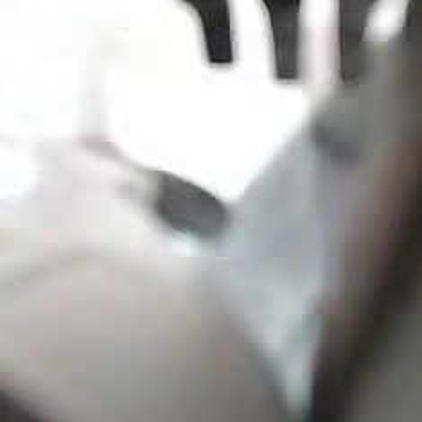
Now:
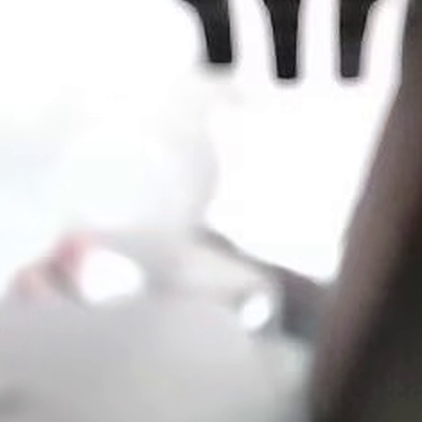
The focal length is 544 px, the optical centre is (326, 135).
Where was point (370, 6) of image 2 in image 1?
on the gripper
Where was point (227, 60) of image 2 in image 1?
on the gripper
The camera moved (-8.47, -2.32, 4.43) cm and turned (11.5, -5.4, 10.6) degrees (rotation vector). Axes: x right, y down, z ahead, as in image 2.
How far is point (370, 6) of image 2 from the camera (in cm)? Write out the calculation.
In image 1: it moves with the camera, so can't triangulate
Depth ≈ 12.0 cm
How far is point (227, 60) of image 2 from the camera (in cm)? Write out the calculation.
In image 1: it moves with the camera, so can't triangulate
Depth ≈ 15.1 cm
